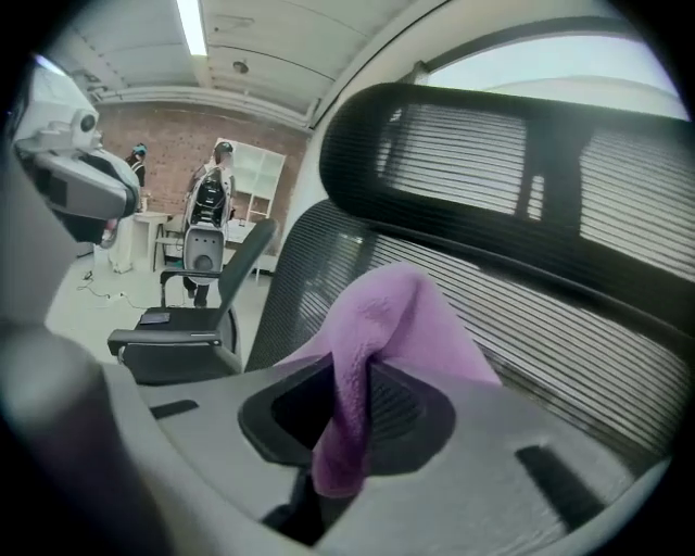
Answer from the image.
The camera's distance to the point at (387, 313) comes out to 10.4cm.
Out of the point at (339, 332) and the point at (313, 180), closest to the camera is the point at (339, 332).
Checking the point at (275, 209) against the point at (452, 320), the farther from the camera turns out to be the point at (275, 209).
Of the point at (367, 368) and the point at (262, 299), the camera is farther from the point at (262, 299).
